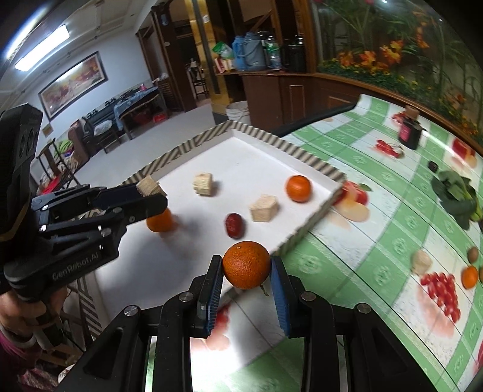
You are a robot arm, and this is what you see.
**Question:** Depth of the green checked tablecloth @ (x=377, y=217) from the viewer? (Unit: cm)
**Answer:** Roughly 18.7 cm.

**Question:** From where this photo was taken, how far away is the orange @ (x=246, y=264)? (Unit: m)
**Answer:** Roughly 0.106 m.

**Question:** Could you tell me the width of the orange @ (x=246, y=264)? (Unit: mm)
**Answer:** Roughly 30 mm.

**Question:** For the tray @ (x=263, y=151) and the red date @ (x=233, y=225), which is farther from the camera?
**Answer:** The tray.

